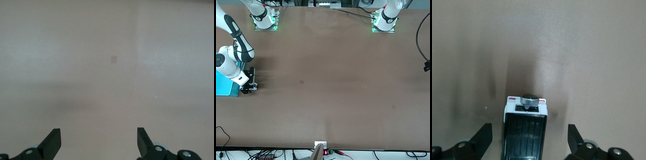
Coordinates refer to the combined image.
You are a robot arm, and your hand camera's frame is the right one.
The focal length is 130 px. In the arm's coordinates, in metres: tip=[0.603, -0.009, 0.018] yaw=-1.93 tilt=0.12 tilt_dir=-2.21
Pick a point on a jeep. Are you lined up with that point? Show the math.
Jeep: pixel (525, 133)
Spot straight below the gripper: (531, 127)
Gap right in the picture ≈ -0.008 m
Gap up in the picture ≈ 0.010 m (measured in the arm's xy plane; from this camera angle, the point appears below the landing spot)
Picture right, in the arm's axes = (cos(yaw), sin(yaw)) = (cos(-1.93), sin(-1.93)) = (-0.352, -0.936)
Picture up, in the arm's axes = (-sin(yaw), cos(yaw)) = (0.936, -0.352)
Move = gap right × picture right + gap up × picture up = -0.008 × (-0.352, -0.936) + 0.010 × (0.936, -0.352) = (0.012, 0.004) m
Target = tip + move = (0.603, -0.009) + (0.012, 0.004) = (0.615, -0.005) m
Distance to move = √(0.012² + 0.004²) = 0.013 m
Lined up (within 0.02 m)? 0.013 < 0.02, so yes
